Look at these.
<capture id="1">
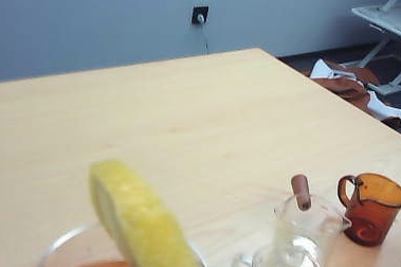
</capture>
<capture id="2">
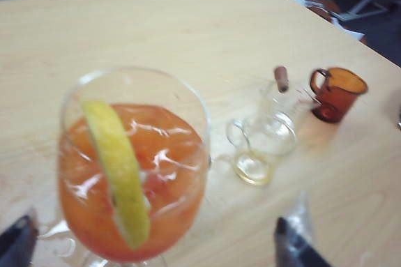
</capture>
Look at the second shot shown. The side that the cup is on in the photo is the right.
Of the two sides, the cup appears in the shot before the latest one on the right.
